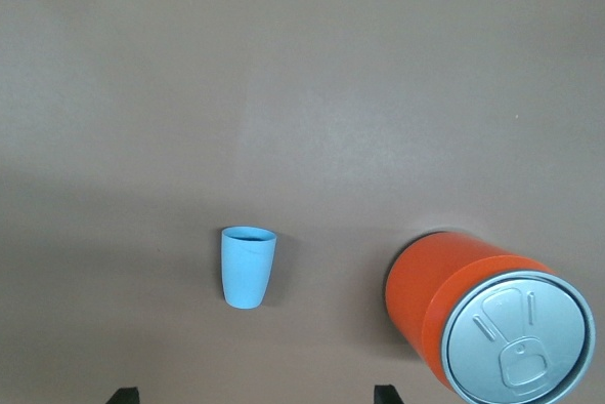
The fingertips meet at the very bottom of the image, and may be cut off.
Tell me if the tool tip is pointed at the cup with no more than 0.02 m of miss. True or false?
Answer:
False.
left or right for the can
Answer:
Right.
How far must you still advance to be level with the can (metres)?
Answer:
0.241 m.
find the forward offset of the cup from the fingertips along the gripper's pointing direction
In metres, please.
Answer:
0.377 m.
